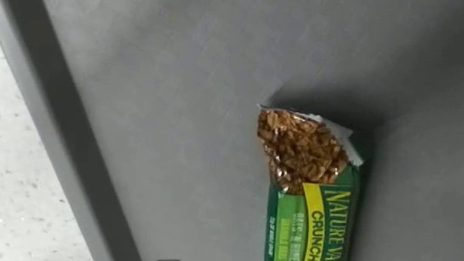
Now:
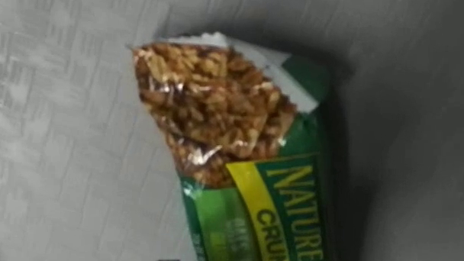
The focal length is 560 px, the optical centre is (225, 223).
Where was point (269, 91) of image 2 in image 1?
[334, 145]
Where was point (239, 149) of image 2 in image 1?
[312, 176]
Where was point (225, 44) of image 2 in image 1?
[320, 120]
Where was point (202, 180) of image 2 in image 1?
[286, 188]
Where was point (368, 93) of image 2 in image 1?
[388, 151]
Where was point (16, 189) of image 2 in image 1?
[155, 167]
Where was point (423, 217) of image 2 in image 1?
[403, 226]
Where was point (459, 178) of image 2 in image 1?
[429, 207]
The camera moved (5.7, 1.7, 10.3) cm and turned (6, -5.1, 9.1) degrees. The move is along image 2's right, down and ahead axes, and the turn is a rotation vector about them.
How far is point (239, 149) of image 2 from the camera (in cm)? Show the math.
Same point in image 1: (312, 176)
Lens distortion: small
With the camera's turn undone = (312, 176) rotated by (-6, 5.1, -9.1) degrees = (359, 217)
Disparity in x = 359 − 239 = 120 px
Pixels from centre = 359 − 225 = 134 px
Depth = (focal length × move right − pixels from centre × move ahead) ÷ disparity = (560 × 5.7 − 134 × 10.3) ÷ 120 = (3192 − 1380.2) ÷ 120 = 1811.8 ÷ 120 = 15.1 cm
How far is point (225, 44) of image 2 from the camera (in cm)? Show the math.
Same point in image 1: (320, 120)
Lens distortion: small
With the camera's turn undone = (320, 120) rotated by (-6, 5.1, -9.1) degrees = (357, 161)
Disparity in x = 357 − 225 = 132 px
Pixels from centre = 357 − 225 = 132 px
Depth = (focal length × move right − pixels from centre × move ahead) ÷ disparity = (560 × 5.7 − 132 × 10.3) ÷ 132 = (3192 − 1359.6) ÷ 132 = 1832.4 ÷ 132 = 13.9 cm
